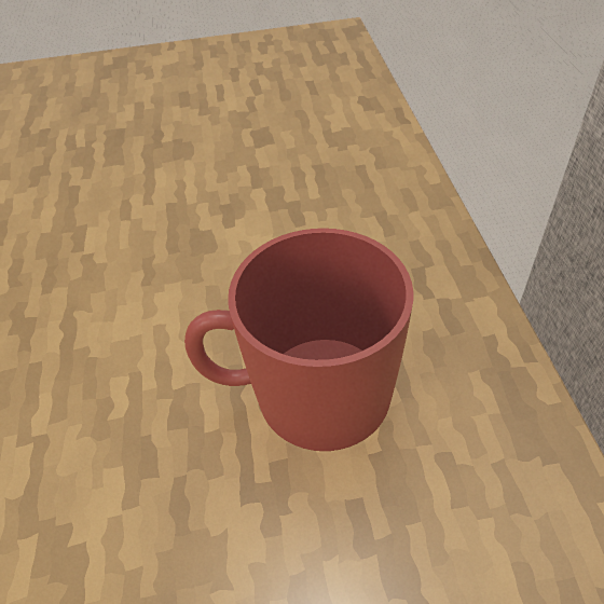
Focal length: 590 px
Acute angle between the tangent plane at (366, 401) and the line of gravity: 4°
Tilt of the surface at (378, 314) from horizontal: 86°
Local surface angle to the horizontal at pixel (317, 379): 88°
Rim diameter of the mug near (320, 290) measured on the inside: 8.5 cm
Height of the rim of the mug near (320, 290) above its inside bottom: 9.0 cm
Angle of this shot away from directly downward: 41°
